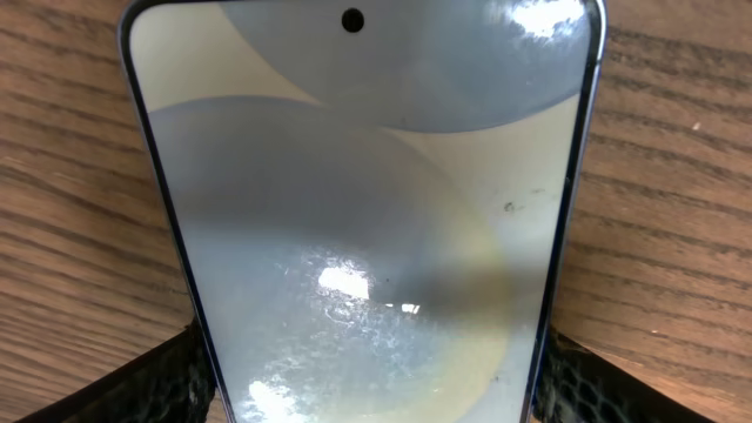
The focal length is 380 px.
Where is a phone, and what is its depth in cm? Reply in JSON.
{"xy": [364, 125], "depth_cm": 6.5}
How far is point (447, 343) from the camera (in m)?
0.084
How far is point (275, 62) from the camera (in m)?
0.062
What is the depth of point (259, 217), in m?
0.073
